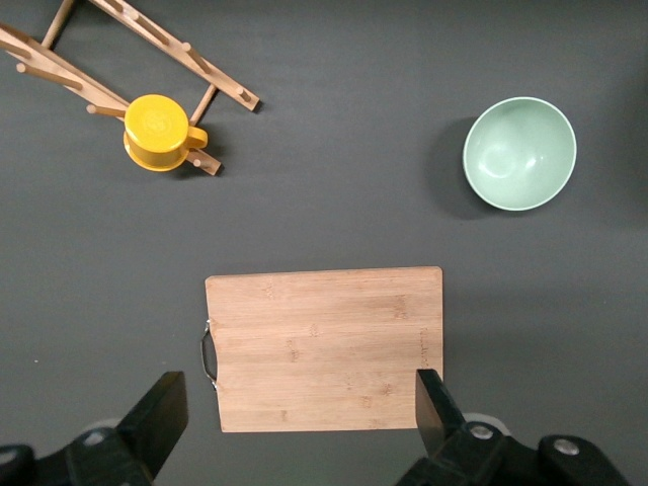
1. If I push the green bowl near x=520, y=144 from its left side, will it move toward the centre or away from the centre of the photo?
away from the centre
2. Between the green bowl near x=520, y=144 and the image centre, which has the larger pixel x-coordinate, the object or the centre?
the object
